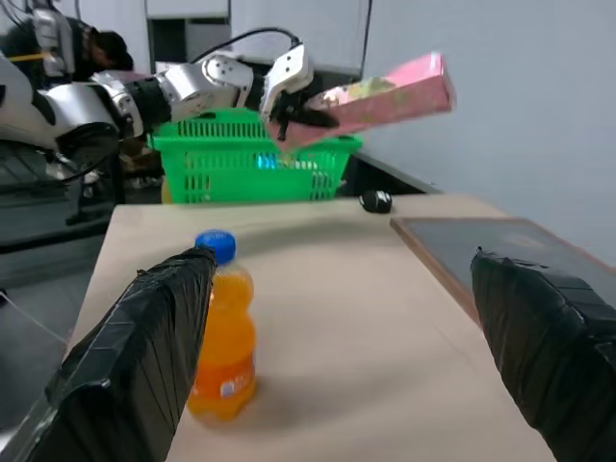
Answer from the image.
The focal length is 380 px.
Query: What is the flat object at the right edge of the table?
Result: A grey board with a brown edge
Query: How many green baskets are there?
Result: There is one green basket.
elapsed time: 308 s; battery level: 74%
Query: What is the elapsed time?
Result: 308 s
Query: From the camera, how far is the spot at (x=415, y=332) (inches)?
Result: 15.4 in.
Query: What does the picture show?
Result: A robot arm holds a pink package by a green basket, with a bottle of orange drink on the table between black-covered gripper fingers.
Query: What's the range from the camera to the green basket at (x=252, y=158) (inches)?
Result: 25.6 in.
